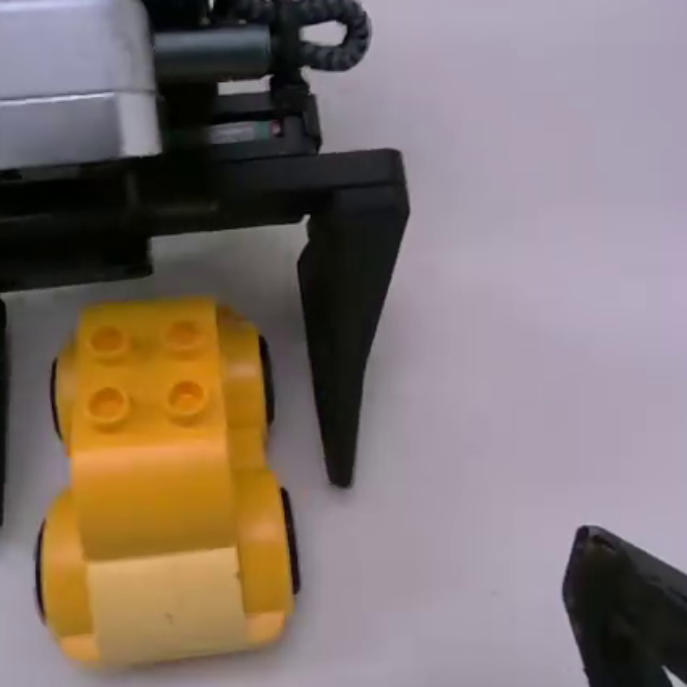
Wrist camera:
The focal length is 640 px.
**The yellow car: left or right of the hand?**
left

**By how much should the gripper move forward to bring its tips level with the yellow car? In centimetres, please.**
3.3

